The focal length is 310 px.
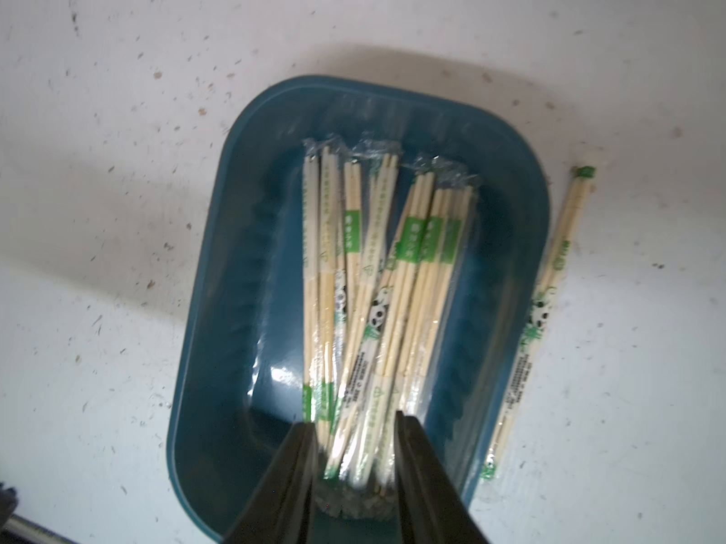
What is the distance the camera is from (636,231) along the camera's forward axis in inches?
7.99

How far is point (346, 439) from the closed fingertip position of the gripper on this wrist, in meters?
0.133

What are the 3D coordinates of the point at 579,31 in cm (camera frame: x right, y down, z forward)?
(13.7, -14.3, 19.9)

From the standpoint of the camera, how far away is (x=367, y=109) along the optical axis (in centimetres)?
16.8

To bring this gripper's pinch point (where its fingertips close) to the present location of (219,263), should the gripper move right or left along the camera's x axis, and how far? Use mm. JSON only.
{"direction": "left", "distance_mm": 82}

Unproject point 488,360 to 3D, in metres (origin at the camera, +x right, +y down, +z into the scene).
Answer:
(0.068, 0.044, 0.169)

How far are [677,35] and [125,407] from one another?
457 mm

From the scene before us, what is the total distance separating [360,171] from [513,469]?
219mm

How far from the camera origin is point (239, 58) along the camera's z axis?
21.6cm

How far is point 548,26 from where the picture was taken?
7.87 inches

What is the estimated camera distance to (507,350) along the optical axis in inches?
6.34

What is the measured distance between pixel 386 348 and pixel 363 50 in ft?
0.629

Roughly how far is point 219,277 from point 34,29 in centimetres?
25.7

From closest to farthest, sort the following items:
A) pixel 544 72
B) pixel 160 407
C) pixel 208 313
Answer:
1. pixel 208 313
2. pixel 544 72
3. pixel 160 407

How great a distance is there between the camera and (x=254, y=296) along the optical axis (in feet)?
0.714

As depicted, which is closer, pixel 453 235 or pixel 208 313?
pixel 208 313

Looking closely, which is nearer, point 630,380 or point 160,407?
point 630,380

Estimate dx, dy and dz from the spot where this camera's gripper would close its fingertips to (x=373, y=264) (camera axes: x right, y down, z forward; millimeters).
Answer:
(11, -54, 112)

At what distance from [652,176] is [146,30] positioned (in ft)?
1.199

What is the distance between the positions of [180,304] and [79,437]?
0.142 metres

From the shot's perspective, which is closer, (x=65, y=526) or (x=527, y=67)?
(x=527, y=67)

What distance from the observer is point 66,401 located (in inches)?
9.58

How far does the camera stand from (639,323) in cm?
20.6

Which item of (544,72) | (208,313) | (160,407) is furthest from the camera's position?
(160,407)

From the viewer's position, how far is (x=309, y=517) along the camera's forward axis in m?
0.092

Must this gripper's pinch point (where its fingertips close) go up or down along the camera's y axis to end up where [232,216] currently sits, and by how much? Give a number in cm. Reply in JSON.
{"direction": "up", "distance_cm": 8.0}

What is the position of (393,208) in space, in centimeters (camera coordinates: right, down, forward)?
(2.0, -4.0, 20.9)
